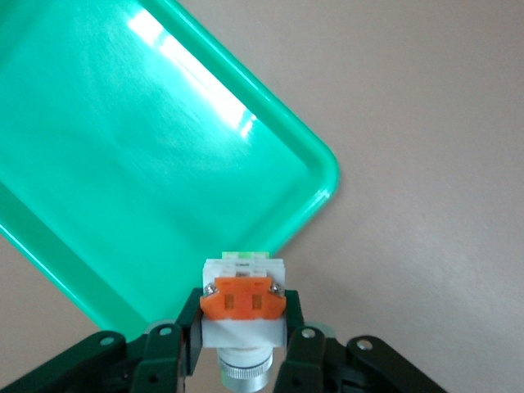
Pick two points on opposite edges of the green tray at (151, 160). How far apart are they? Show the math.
Real size ≈ 24.9 cm
Edges: (20, 250), (219, 44)
Apparent size = sqrt((219 - 20)^2 + (250 - 44)^2) = 286 px
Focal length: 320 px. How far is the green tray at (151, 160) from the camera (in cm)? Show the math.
Depth = focal length * real size / apparent size = 320 * 24.9 / 286 = 27.9 cm
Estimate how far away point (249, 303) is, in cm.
13.4
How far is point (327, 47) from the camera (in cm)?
26.5
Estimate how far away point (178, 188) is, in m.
0.289
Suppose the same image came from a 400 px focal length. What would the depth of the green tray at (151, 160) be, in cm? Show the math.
Depth = focal length * real size / apparent size = 400 * 24.9 / 286 = 34.8 cm
